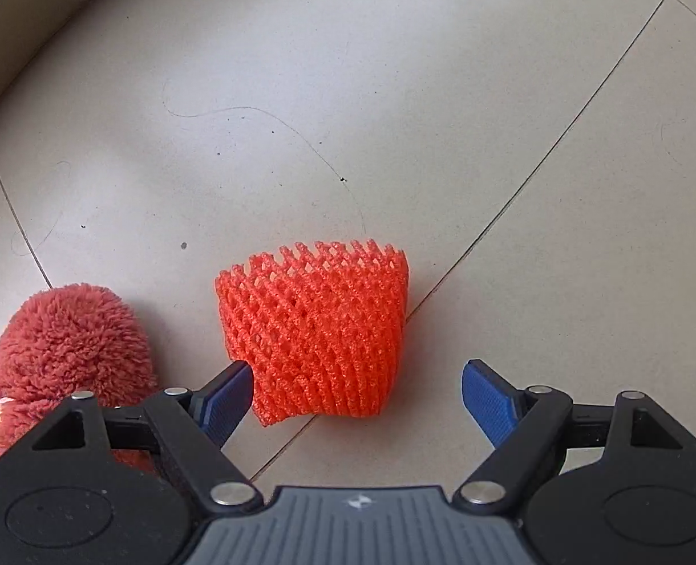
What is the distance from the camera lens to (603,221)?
243 mm

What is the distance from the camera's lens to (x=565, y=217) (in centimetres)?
24.7

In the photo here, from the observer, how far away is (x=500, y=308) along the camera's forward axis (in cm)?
24.2

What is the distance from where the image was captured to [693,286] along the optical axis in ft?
0.741

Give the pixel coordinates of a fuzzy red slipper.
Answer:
[66,342]

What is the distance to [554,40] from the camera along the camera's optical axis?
10.73 inches

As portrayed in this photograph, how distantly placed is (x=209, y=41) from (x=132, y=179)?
13.5 cm

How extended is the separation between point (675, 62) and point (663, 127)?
0.089 m

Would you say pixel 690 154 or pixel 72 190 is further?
pixel 72 190

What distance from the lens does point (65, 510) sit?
0.162ft

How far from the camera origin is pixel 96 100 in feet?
1.013

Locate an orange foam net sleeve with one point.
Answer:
(318, 331)

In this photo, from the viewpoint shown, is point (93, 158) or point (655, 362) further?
point (93, 158)

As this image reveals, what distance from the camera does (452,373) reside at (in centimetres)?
23.8

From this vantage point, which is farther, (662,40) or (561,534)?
(662,40)

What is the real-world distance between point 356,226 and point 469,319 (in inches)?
3.47

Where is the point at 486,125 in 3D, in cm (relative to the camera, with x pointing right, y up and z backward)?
(9.3, 10.6, -26.4)

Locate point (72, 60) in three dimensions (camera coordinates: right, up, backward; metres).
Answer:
(-0.286, 0.225, -0.327)

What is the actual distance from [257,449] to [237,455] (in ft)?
0.045
